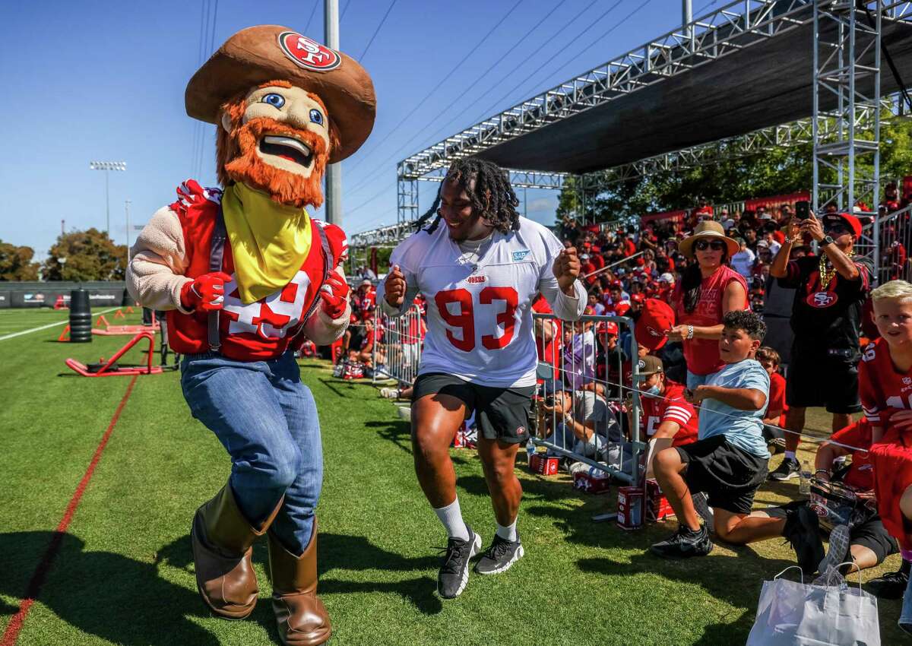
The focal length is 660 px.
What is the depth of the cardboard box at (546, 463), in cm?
516.4
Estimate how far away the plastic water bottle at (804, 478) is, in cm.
306.6
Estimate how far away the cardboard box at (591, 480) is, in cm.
469.9
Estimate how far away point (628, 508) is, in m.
3.900
